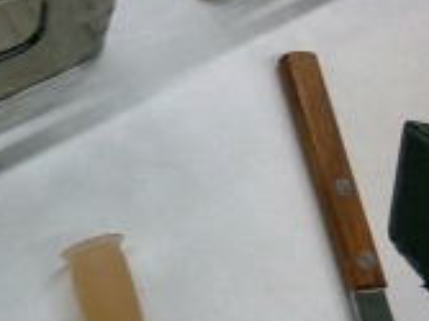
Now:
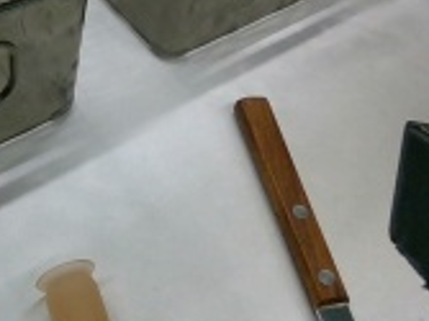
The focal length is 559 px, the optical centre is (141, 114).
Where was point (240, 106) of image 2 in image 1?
[285, 61]
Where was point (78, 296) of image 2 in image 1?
[105, 273]
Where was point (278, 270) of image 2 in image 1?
[314, 247]
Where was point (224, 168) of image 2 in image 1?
[264, 129]
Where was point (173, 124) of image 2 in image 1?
[211, 76]
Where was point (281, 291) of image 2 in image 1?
[315, 269]
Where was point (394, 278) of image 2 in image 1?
out of view
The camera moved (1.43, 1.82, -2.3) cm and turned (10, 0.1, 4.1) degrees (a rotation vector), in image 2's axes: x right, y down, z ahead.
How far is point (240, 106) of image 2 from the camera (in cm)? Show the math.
Same point in image 1: (285, 61)
Lens distortion: small
Corrected for the turn = (285, 61) rotated by (-10, -0.1, -4.1) degrees = (283, 149)
Shift in x = 283 - 240 = 43 px
Pixels from centre = 283 - 141 = 142 px
Depth = (focal length × move right - pixels from centre × move ahead) / shift = (559 × 1.43 - 142 × (-2.3)) / 43 = (799.37 - (-326.6)) / 43 = 1125.97 / 43 = 26.2 cm
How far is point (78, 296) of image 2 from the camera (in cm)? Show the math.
Same point in image 1: (105, 273)
Lens distortion: small
Corrected for the turn = (105, 273) rotated by (-10, -0.1, -4.1) degrees = (117, 388)
Shift in y = 388 - 296 = 92 px
Pixels from centre = 388 - 114 = 274 px
Depth = (focal length × move down - pixels from centre × move ahead) / shift = (559 × 1.82 - 274 × (-2.3)) / 92 = (1017.38 - (-630.2)) / 92 = 1647.58 / 92 = 17.9 cm
